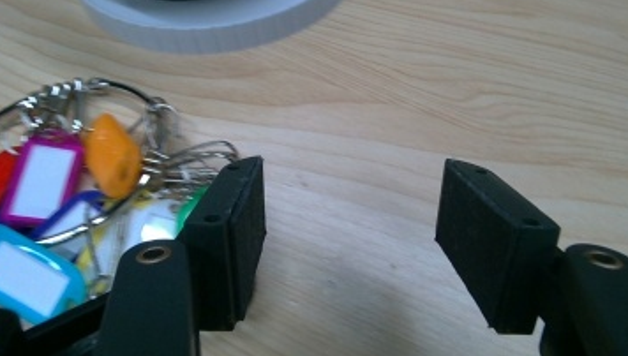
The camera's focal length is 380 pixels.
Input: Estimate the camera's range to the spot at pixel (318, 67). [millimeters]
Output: The spot at pixel (318, 67) sits about 188mm away.
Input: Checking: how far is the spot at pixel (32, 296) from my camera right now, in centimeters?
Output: 12.5cm.
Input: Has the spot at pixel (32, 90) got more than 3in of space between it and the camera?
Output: Yes.
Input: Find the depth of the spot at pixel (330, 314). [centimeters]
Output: About 12.8cm from the camera.
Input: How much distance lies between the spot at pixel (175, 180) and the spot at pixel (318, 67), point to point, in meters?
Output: 0.088m
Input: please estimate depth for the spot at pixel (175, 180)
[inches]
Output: Estimated at 5.9in.
